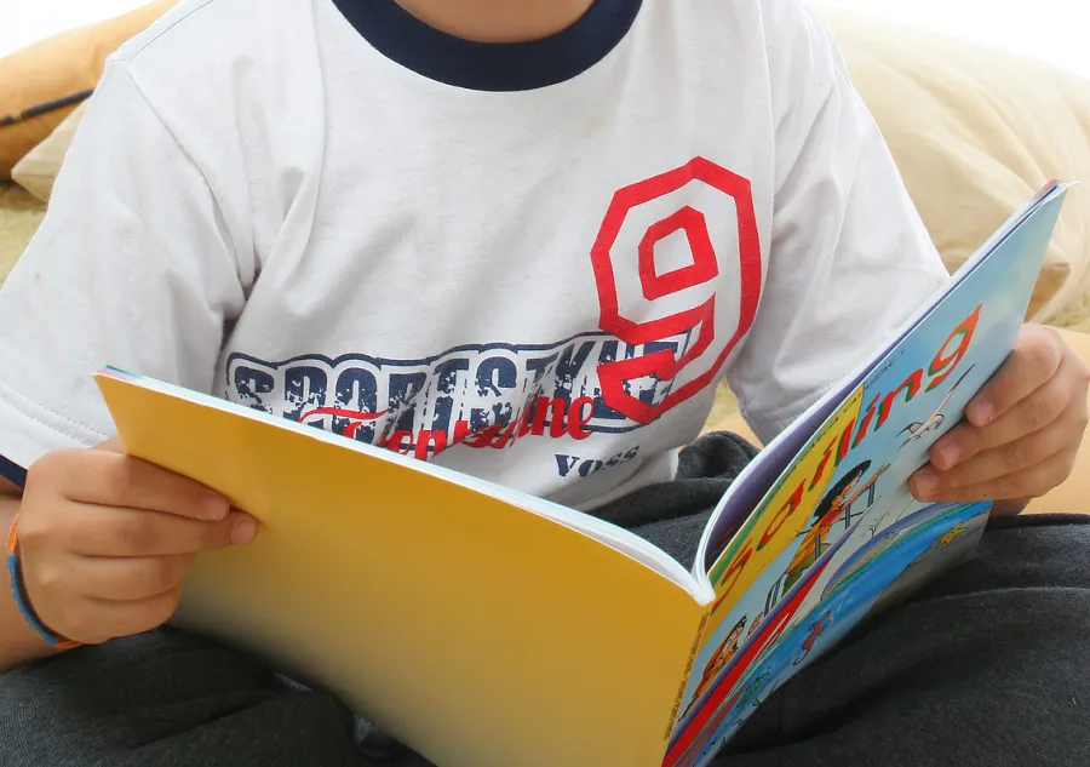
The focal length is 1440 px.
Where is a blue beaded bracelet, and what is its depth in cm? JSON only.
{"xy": [22, 593], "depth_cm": 51.1}
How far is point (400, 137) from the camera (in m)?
0.557
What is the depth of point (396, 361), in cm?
57.7
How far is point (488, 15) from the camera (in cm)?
54.9
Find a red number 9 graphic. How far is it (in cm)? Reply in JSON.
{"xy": [673, 286], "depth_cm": 61.1}
